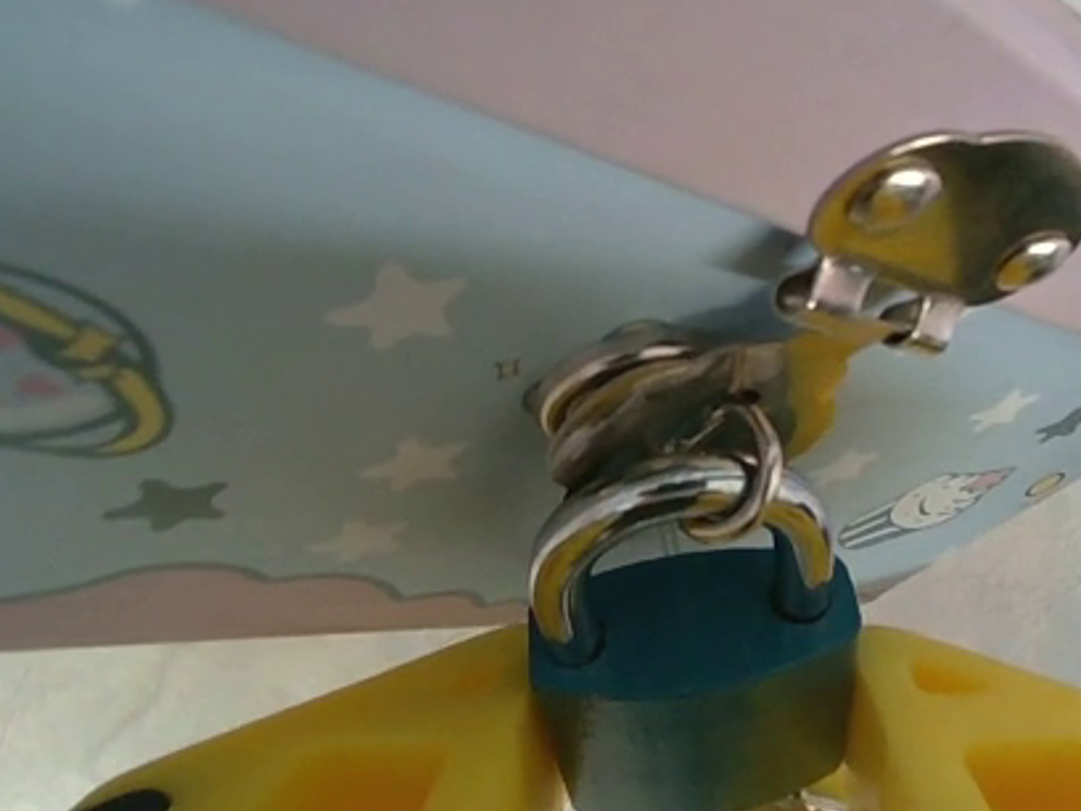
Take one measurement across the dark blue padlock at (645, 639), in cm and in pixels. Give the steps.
Real span ≈ 2.4 cm
Edges: (532, 639), (855, 639)
Span in pixels = 855 - 532 = 323 px
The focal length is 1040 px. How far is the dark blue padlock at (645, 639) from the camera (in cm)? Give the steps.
Distance from the camera = focal length * real span / span in pixels = 1040 * 2.4 / 323 = 7.7 cm
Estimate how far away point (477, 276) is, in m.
0.063
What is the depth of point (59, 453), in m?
0.066
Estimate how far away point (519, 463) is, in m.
0.083
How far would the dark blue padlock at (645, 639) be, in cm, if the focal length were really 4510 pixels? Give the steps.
Distance from the camera = focal length * real span / span in pixels = 4510 * 2.4 / 323 = 33.5 cm
